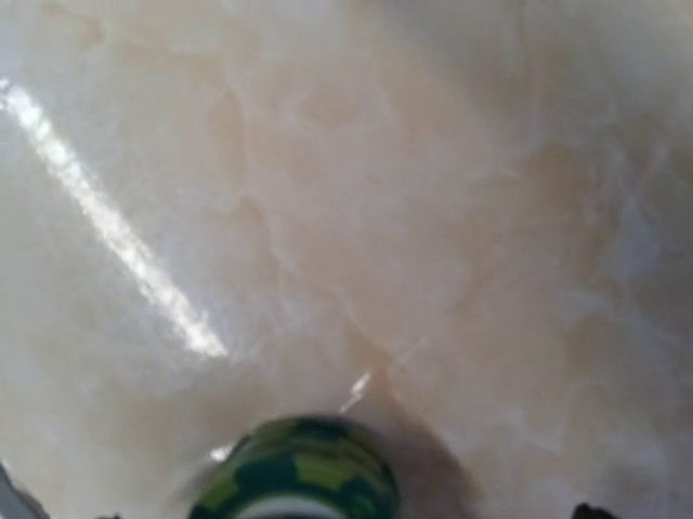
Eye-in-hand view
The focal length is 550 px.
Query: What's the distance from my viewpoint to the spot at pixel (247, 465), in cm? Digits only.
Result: 9.1
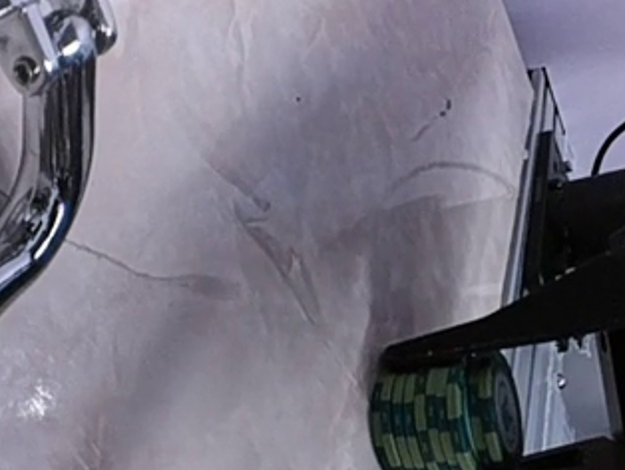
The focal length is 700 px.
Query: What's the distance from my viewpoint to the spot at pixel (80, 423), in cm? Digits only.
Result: 11.5
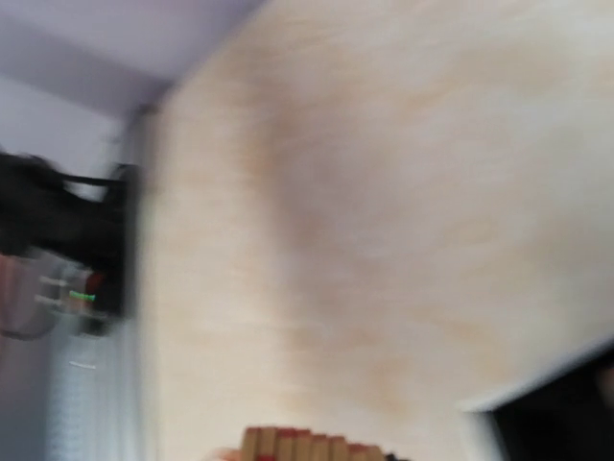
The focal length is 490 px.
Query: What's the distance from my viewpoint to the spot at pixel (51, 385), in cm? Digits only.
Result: 45.0
